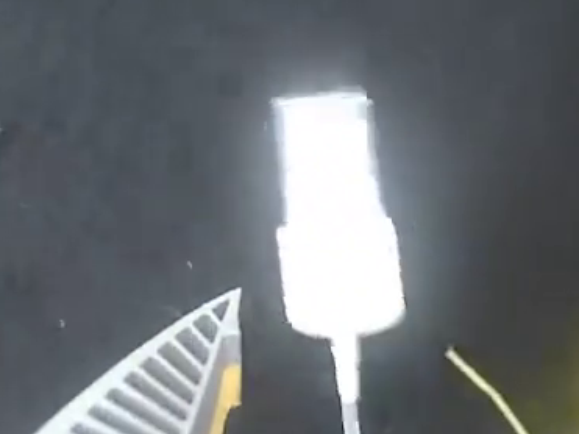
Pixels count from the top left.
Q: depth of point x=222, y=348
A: Looks like 4.8 in.
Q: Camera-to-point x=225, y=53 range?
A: Somewhere near 5.3 in.
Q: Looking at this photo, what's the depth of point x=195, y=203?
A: The camera is 5.6 in from point x=195, y=203.
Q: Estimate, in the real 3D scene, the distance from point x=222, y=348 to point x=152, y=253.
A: roughly 1.3 in
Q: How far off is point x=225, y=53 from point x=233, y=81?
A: Best guess: 0.2 in.
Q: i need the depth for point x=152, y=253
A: 5.7 in.
